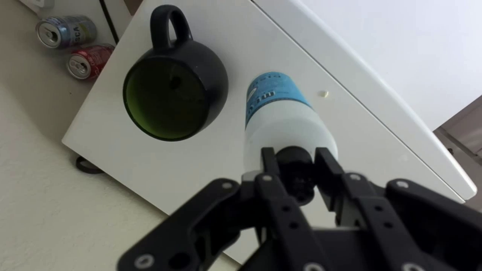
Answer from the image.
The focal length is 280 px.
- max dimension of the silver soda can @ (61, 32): 12.3 centimeters
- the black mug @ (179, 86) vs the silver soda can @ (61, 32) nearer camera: the black mug
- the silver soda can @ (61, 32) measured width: 6.8 centimeters
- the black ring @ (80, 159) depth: 45.3 centimeters
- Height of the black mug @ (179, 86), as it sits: 10.4 centimeters
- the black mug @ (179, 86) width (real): 10.3 centimeters
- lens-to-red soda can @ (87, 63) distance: 57.2 centimeters
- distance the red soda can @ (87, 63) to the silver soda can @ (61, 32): 7.3 centimeters
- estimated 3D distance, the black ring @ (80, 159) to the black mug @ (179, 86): 22.9 centimeters
